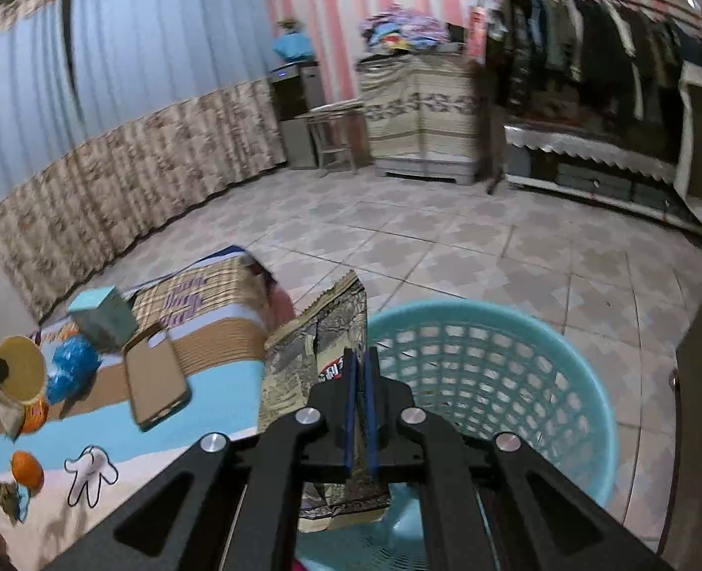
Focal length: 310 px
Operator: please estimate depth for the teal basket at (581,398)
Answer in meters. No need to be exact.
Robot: 0.2
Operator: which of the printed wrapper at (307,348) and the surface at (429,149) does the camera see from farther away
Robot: surface at (429,149)
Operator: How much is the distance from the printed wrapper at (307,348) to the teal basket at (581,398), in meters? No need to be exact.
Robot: 0.2
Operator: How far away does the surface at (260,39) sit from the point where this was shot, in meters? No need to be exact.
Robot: 2.2
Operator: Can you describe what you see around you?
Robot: I'm in a room with a tiled floor, long curtains along the left wall and clothes hanging on a rack at the back right. In front of me, my gripper is at a crumpled printed wrapper over a round teal basket. To the left is a striped, patterned cloth with a phone case, a small box and other little items on it.
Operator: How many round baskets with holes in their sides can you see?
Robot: I can see one.
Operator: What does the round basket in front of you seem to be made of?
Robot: It seems to be made of plastic.
